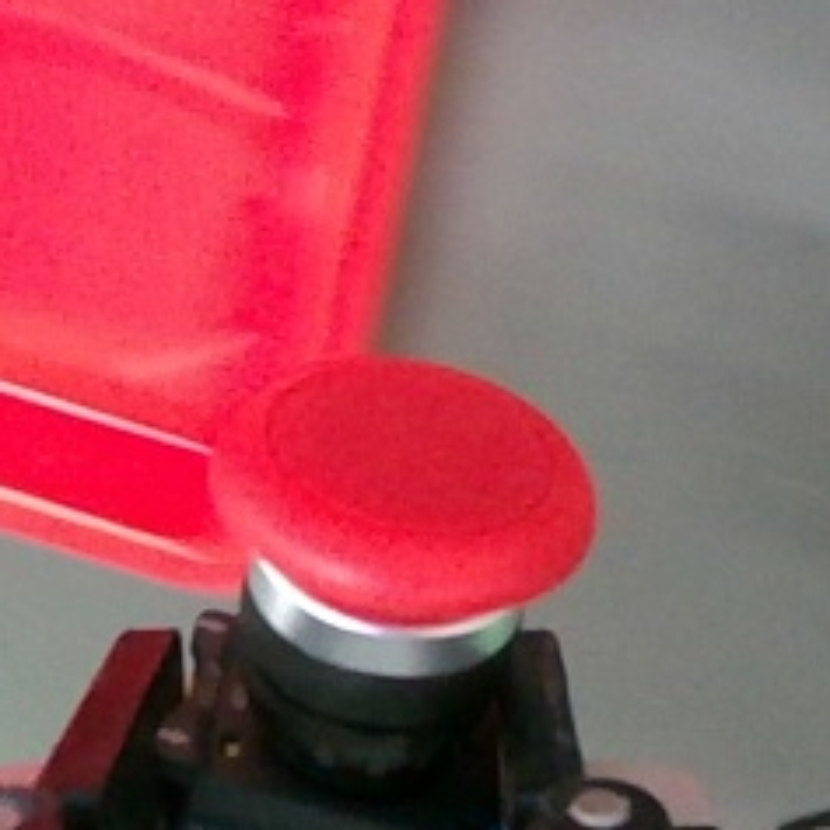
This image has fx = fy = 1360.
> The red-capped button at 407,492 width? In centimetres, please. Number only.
3.7
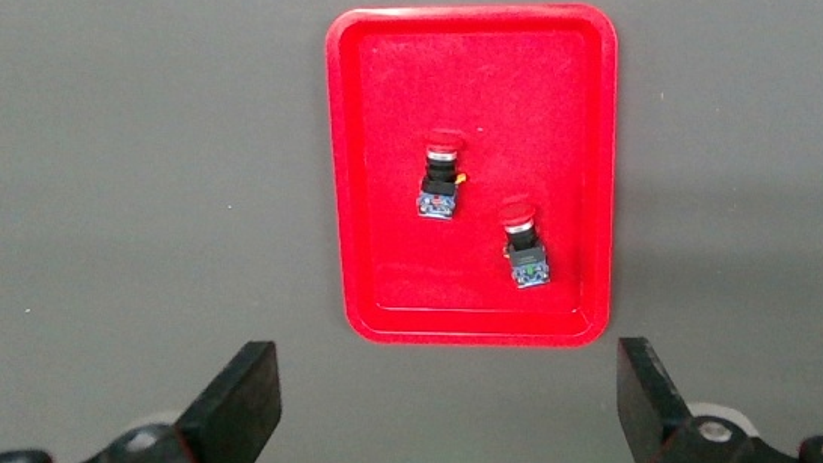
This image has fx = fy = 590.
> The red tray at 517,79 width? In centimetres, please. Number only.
26.8
